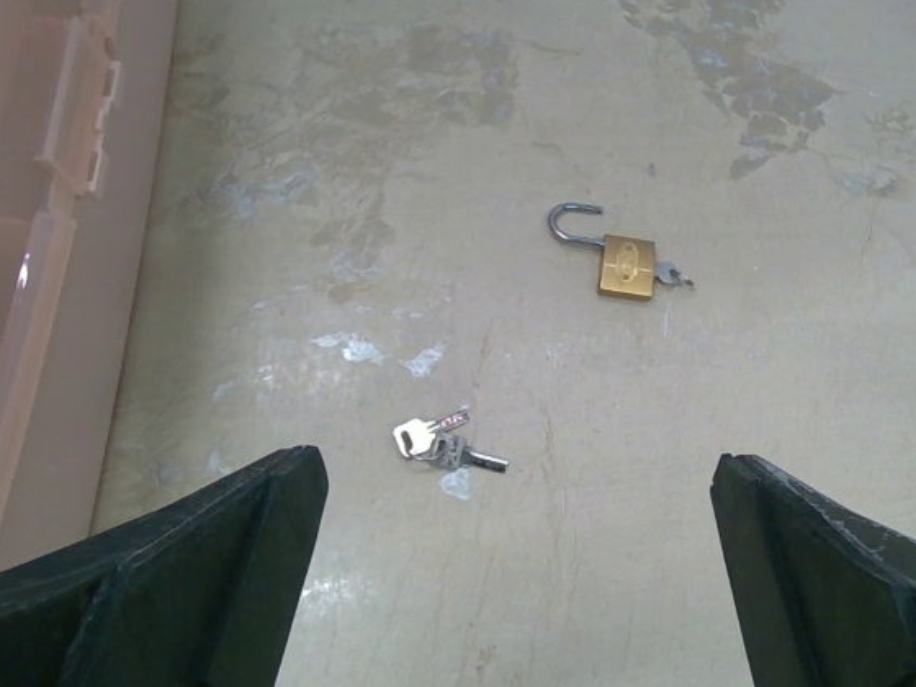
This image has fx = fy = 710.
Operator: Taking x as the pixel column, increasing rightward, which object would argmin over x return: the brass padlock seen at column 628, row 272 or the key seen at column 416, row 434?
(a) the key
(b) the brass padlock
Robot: (a) the key
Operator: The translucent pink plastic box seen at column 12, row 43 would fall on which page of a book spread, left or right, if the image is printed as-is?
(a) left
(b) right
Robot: (a) left
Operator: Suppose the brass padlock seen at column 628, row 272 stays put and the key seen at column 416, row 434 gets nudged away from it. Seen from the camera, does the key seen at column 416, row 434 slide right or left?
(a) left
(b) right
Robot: (a) left
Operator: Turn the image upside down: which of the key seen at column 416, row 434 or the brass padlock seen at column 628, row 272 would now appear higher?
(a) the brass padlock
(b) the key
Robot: (b) the key
